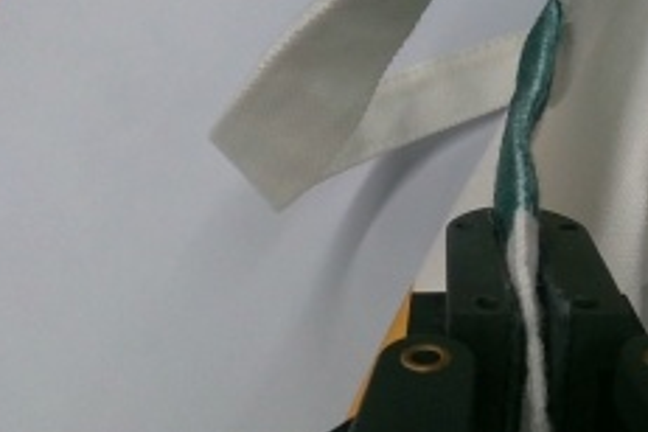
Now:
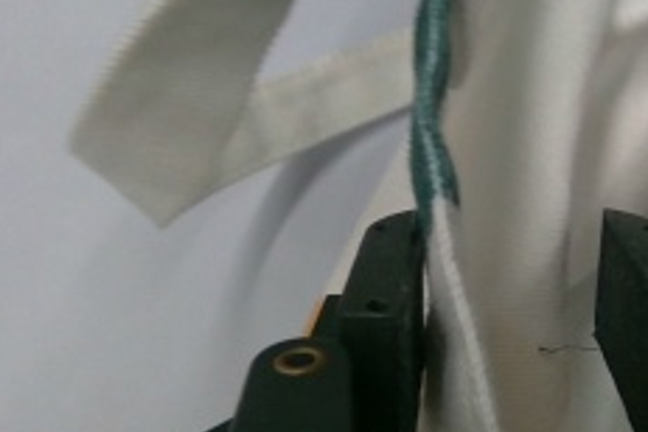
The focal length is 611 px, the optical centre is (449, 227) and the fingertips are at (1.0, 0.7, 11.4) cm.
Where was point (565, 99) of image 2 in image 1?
out of view
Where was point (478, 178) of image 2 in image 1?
[560, 185]
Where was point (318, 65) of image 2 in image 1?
[413, 71]
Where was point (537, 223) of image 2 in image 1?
[615, 226]
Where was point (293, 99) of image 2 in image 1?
[389, 101]
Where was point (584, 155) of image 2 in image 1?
out of view
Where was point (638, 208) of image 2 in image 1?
out of view
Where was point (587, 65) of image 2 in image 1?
out of view
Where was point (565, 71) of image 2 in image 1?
out of view
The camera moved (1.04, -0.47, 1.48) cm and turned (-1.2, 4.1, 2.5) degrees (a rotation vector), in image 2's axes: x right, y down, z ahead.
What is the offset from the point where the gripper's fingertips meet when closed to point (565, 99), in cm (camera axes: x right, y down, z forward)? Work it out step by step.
In image 1: out of view, so can't triangulate
Depth ≈ 12.7 cm
Right of the camera = (x - centre x) · depth / focal length = (565 - 449) · 12.7 / 611 = 2.4 cm
Down from the camera = (y - centre y) · depth / focal length = (99 - 227) · 12.7 / 611 = -2.7 cm
Offset = (right, down, depth) - fingertips = (2.4, -2.7, 12.7) - (1.0, 0.7, 11.4) = (1.4, -3.4, 1.3) cm
Between the fingers? no
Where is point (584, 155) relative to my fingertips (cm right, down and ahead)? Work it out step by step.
In image 1: out of view, so can't triangulate
Depth ≈ 14.4 cm
Right of the camera = (x - centre x) · depth / focal length = (584 - 449) · 14.4 / 611 = 3.2 cm
Down from the camera = (y - centre y) · depth / focal length = (155 - 227) · 14.4 / 611 = -1.7 cm
Offset = (right, down, depth) - fingertips = (3.2, -1.7, 14.4) - (1.0, 0.7, 11.4) = (2.2, -2.4, 3.0) cm
Between the fingers? no
